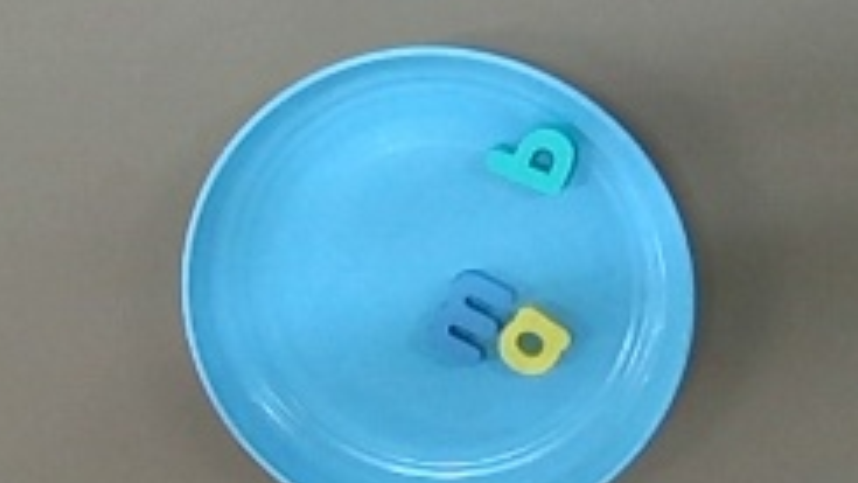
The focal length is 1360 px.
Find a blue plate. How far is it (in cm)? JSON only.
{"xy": [355, 194], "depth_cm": 53.8}
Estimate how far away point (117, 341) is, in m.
0.571
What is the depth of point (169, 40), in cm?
54.1
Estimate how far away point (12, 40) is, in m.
0.551
